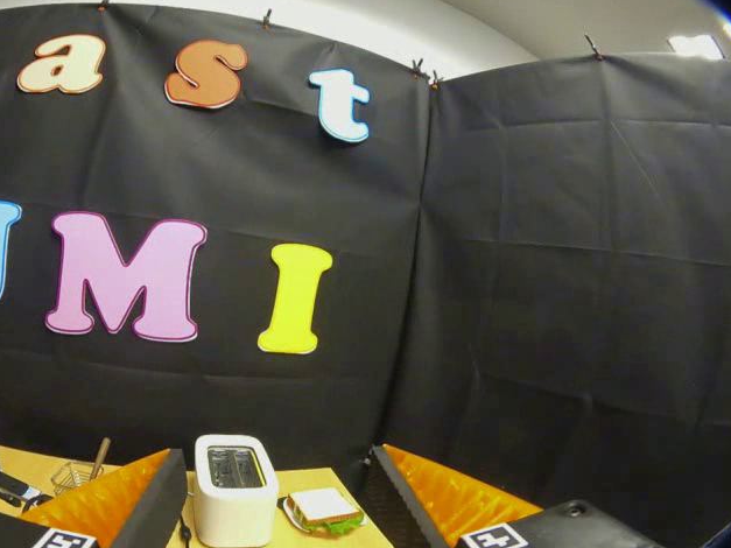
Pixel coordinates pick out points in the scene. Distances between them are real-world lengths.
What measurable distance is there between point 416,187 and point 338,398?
2.575 feet

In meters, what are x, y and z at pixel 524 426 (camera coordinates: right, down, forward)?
(0.437, 0.430, 0.848)

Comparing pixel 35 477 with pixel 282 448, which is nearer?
pixel 35 477

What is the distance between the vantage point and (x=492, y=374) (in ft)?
3.126

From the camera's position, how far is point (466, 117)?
118.6 centimetres

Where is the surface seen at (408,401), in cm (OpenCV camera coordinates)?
(14.7, 43.6, 108.6)

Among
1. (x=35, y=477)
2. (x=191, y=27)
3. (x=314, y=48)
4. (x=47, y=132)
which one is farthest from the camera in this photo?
(x=314, y=48)

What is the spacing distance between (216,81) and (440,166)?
0.770 metres

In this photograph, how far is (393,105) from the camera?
1.172m

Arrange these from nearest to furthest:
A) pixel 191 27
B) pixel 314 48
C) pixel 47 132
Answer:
pixel 47 132 → pixel 191 27 → pixel 314 48

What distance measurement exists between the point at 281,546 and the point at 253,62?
1.332 metres

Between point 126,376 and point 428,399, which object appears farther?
point 428,399

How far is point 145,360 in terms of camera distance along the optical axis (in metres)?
0.759

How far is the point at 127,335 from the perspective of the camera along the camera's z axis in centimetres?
74.0

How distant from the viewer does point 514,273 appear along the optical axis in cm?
98.7

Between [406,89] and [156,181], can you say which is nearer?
[156,181]

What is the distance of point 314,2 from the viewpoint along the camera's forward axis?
1096 mm

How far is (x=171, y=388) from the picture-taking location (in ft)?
2.589

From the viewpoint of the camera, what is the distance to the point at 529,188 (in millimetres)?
1000

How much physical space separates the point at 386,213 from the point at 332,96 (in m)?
0.449

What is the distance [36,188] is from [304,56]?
0.908 metres

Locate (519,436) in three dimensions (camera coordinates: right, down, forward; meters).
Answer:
(0.430, 0.464, 0.846)

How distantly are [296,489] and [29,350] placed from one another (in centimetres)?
73.2
